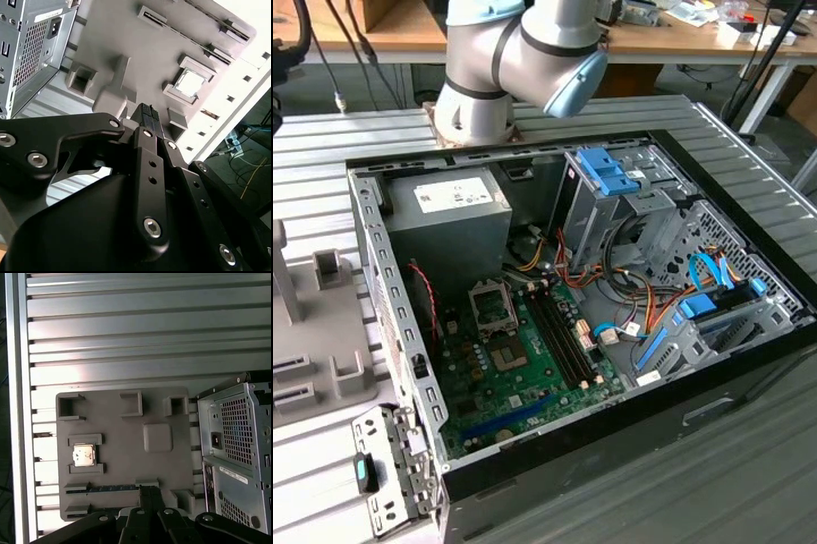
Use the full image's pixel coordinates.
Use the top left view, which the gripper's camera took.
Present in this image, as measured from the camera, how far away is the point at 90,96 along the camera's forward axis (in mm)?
374

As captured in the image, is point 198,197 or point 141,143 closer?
point 198,197

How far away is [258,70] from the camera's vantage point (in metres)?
0.346

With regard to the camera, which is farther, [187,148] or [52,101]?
[187,148]

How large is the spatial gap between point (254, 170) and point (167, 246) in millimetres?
1628

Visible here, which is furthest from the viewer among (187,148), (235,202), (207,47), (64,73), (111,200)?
(187,148)

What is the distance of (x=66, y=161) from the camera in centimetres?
9.7

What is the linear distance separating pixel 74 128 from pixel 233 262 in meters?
0.075

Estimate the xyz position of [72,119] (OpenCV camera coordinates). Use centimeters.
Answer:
(-2.9, -0.7, 10.2)

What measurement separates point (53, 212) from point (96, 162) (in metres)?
0.050

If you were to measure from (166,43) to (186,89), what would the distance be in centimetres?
7.4

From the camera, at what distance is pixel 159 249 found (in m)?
0.060

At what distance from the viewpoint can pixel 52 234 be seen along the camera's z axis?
2.20 inches

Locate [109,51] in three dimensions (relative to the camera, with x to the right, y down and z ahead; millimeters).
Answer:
(-38, -125, 331)

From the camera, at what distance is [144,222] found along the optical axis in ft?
0.215

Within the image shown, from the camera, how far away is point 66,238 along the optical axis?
57 millimetres

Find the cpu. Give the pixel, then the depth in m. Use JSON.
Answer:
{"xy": [189, 83], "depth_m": 0.341}

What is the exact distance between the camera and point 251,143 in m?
1.392
